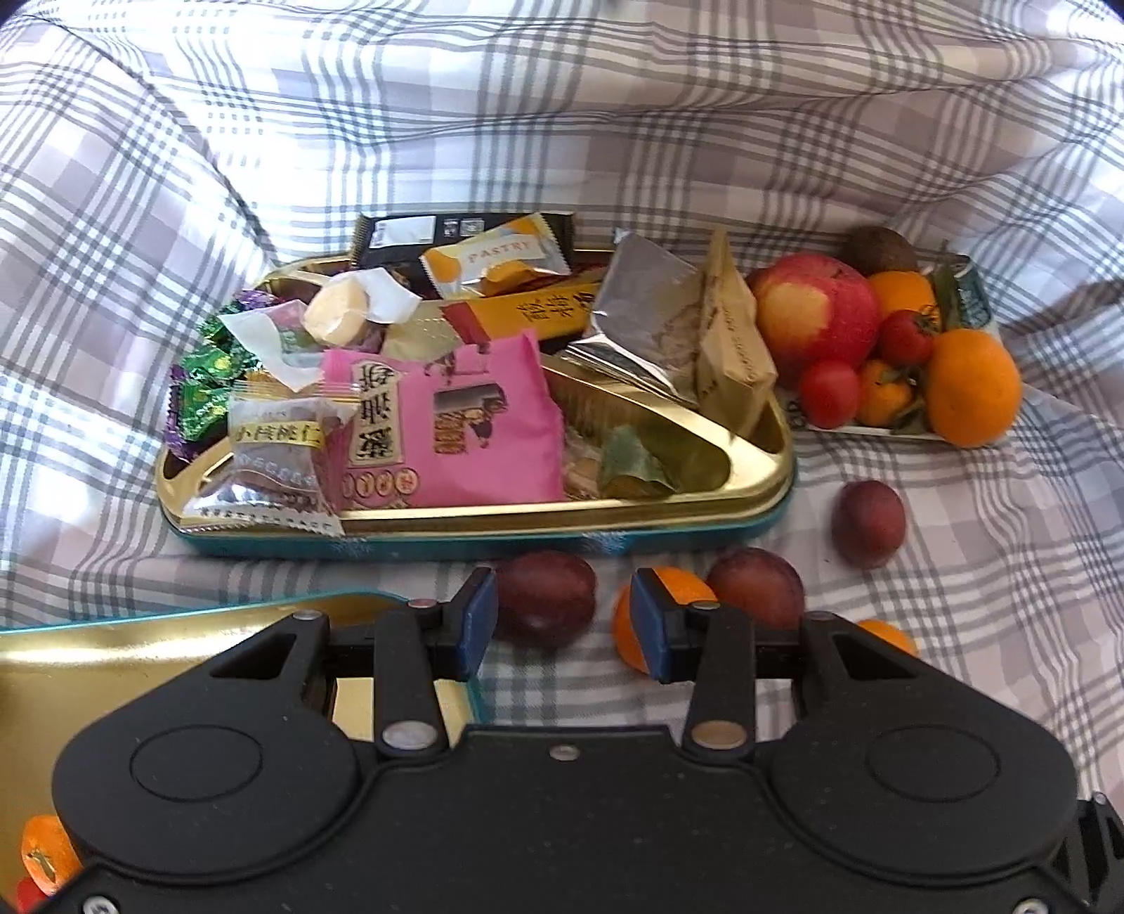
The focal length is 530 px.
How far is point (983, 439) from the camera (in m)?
0.227
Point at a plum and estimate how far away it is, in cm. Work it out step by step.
Location: (549, 598)
Edge pixels: (546, 550), (546, 650)
Size in pixels = 650 − 550 = 100 px
Real size ≈ 3.6 cm
Distance from the camera = focal length × real size ÷ size in pixels = 530 × 3.6 ÷ 100 = 19.1 cm
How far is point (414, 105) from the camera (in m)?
0.227
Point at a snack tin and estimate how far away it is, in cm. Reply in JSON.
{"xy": [492, 521], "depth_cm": 18.9}
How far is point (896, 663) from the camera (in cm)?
7.1
